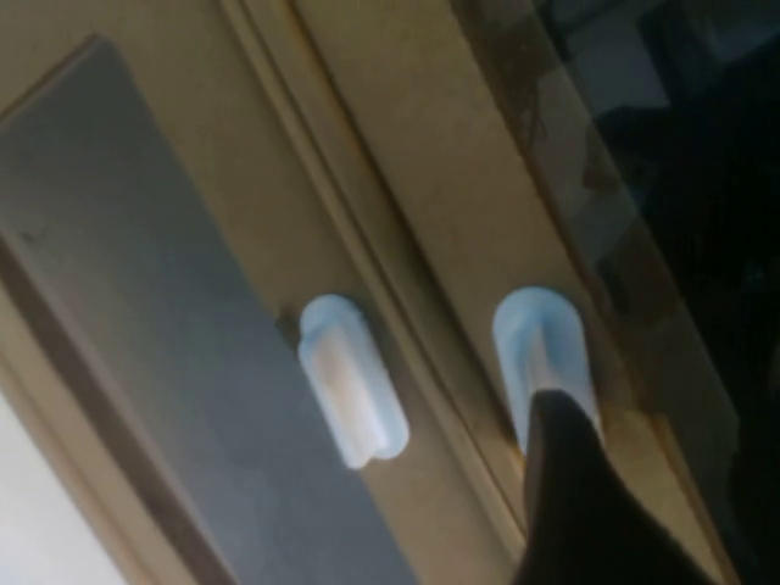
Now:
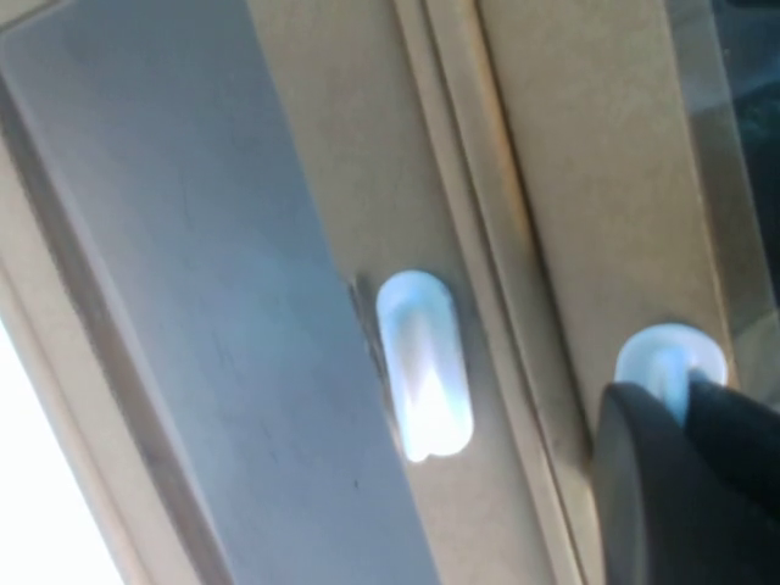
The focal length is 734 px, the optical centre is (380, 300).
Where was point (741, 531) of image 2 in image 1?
on the gripper
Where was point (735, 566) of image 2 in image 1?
on the gripper
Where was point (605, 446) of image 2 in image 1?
on the gripper
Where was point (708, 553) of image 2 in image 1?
on the gripper
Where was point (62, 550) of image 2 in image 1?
out of view
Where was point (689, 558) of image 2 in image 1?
on the gripper
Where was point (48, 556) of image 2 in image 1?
out of view
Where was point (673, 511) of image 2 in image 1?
on the gripper
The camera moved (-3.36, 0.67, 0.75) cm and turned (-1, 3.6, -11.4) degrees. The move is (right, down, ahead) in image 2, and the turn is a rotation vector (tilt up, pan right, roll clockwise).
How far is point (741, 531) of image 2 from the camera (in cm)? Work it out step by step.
Match in image 1: it moves with the camera, so can't triangulate
Depth by eye ≈ 6.3 cm
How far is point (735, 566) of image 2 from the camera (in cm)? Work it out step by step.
Match in image 1: it moves with the camera, so can't triangulate
Depth by eye ≈ 5.4 cm
